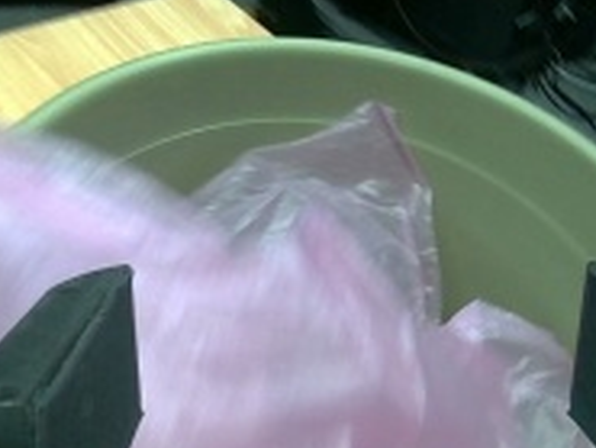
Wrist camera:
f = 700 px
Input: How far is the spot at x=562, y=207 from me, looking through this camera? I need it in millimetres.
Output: 251mm
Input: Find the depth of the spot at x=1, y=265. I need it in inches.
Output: 6.7in
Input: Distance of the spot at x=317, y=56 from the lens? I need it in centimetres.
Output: 25.8cm
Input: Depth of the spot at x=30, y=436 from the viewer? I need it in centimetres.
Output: 6.7cm
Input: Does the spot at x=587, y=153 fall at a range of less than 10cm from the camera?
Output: no
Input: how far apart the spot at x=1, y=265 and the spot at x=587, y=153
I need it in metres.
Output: 0.188m
